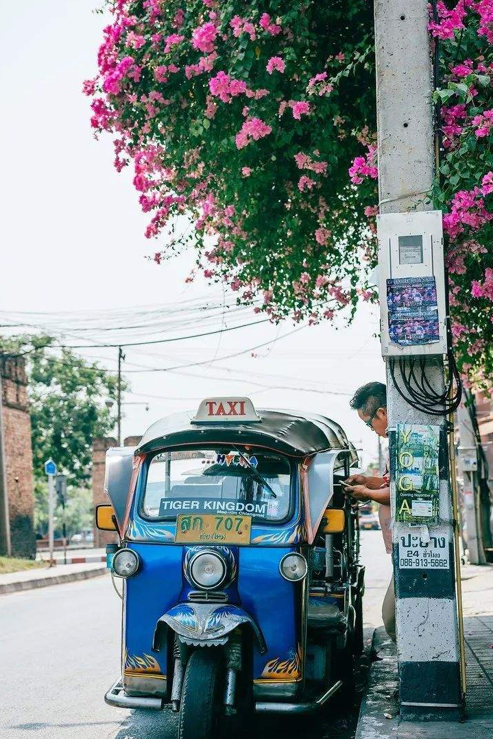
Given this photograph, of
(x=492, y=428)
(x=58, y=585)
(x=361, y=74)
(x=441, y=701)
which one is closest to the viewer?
(x=441, y=701)

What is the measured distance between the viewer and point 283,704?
19.7 feet

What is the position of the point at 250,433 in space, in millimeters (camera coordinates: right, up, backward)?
(27, -430, -6580)

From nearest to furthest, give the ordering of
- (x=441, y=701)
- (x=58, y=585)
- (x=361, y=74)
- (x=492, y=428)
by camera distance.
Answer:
(x=441, y=701), (x=361, y=74), (x=58, y=585), (x=492, y=428)

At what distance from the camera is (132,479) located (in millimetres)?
6836

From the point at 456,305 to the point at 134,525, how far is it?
3436mm

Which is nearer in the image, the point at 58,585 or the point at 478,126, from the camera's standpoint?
the point at 478,126

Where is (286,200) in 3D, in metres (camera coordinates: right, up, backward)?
(0.37, 1.54, -8.97)

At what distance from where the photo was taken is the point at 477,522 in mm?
19794

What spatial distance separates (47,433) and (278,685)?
51.0m

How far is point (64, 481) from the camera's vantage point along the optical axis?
32.0m

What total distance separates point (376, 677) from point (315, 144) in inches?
170

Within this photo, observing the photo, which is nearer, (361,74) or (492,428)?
(361,74)

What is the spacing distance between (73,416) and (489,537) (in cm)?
3849

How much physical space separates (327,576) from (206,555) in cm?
112

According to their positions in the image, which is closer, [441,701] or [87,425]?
[441,701]

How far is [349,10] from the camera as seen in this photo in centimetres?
794

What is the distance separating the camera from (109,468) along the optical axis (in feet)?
22.9

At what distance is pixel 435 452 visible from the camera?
6.11 metres

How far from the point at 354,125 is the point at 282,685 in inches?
186

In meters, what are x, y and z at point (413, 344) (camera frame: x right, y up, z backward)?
(1.04, 0.16, -6.13)

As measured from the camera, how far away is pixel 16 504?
1277 inches

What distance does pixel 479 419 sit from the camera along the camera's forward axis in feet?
201
